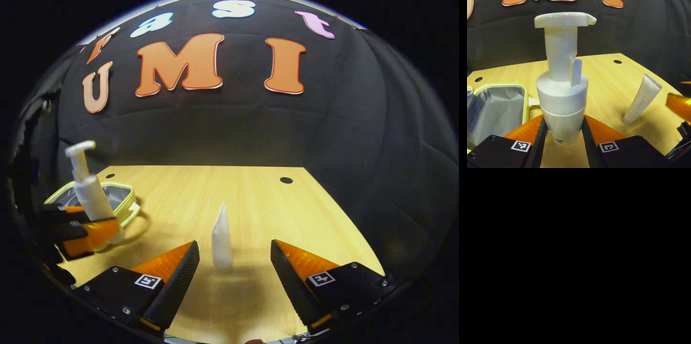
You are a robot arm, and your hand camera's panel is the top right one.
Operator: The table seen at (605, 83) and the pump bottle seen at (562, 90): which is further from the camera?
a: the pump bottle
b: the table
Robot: b
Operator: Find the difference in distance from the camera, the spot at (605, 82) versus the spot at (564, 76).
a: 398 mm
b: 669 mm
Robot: a
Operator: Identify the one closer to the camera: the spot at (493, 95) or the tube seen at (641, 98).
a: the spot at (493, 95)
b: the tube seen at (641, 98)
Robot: b
